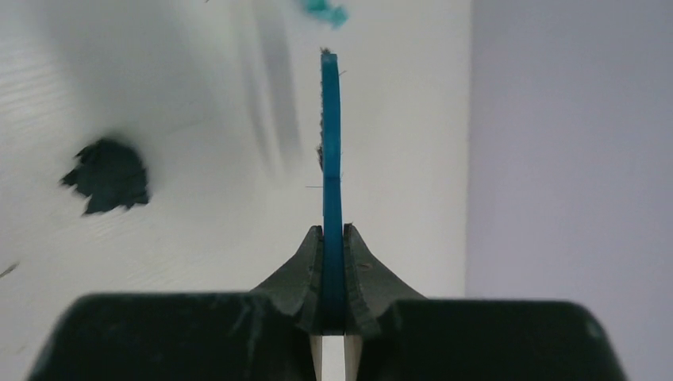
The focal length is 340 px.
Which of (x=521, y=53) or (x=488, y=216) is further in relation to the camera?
(x=488, y=216)

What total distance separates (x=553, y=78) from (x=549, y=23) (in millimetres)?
54

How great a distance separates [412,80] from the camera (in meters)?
0.365

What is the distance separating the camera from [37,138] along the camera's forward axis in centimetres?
19.5

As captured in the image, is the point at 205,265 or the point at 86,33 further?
the point at 205,265

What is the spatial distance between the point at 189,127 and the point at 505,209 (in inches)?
16.22

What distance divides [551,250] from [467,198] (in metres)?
0.127

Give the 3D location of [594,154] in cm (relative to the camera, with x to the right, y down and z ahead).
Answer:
(27.2, -4.1, 35.9)

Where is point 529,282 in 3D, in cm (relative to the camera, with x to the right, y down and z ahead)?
(27.8, 12.8, 49.1)

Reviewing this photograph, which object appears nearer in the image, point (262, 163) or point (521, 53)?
point (262, 163)

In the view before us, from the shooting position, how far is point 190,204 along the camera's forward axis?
260mm

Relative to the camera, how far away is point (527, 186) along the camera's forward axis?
432 millimetres

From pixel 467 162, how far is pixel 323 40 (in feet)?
0.941

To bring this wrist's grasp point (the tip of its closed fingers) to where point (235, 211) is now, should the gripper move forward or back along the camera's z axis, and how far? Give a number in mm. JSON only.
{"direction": "forward", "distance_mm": 135}

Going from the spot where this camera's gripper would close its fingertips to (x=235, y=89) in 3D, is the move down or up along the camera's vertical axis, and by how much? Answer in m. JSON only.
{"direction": "up", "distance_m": 0.096}

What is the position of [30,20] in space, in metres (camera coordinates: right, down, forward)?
(-0.162, -0.091, 0.180)

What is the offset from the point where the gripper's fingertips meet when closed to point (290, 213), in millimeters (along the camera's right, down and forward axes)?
(-43, 0, 171)

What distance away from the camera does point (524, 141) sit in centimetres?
40.9

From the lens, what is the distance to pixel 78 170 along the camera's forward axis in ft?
0.676

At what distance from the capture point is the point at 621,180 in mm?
350

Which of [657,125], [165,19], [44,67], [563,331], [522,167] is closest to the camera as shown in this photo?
[563,331]

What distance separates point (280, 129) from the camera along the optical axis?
0.945 feet

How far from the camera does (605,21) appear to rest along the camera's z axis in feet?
1.008

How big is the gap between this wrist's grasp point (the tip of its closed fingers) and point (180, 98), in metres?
0.160

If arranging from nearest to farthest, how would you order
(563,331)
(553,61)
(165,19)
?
(563,331) < (165,19) < (553,61)

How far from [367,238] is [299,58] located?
0.211 metres

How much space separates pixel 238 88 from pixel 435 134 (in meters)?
0.251
